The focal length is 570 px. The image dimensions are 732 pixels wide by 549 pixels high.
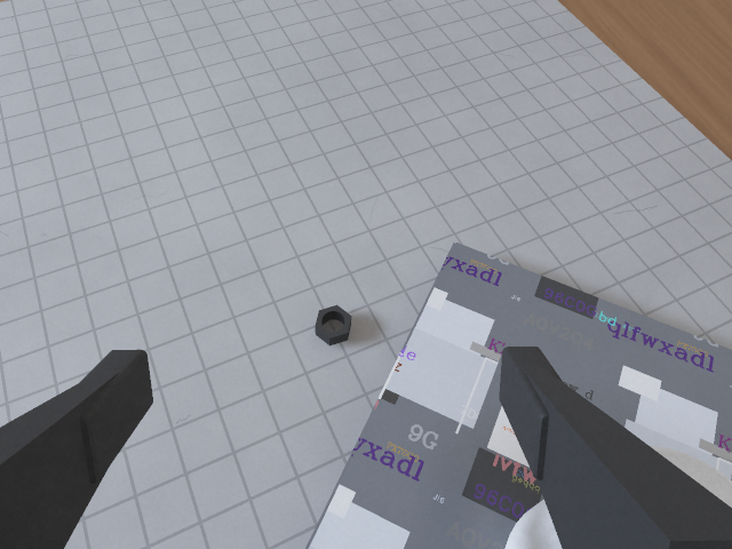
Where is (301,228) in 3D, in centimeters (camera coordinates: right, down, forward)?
(-2.8, -2.0, 25.2)

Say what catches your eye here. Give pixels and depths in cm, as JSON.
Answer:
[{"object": "nut", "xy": [329, 316], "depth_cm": 22.6}]

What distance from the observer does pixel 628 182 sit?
0.274m

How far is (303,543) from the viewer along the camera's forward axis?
184mm

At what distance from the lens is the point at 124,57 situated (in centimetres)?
31.0

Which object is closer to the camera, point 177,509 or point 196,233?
point 177,509

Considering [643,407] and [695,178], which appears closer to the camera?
[643,407]

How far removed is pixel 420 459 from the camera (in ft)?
0.618

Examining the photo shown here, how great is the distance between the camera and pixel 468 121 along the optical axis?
29.3 cm

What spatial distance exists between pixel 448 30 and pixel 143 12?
0.177 meters

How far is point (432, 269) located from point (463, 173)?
0.190ft

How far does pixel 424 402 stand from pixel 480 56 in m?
0.211

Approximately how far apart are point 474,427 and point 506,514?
1.12 inches

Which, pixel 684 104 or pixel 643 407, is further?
pixel 684 104

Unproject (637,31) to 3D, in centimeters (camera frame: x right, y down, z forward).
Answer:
(16.1, -14.4, 34.1)

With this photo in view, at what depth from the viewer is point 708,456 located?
19.2cm

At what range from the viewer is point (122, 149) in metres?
0.274

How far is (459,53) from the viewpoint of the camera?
0.322 meters
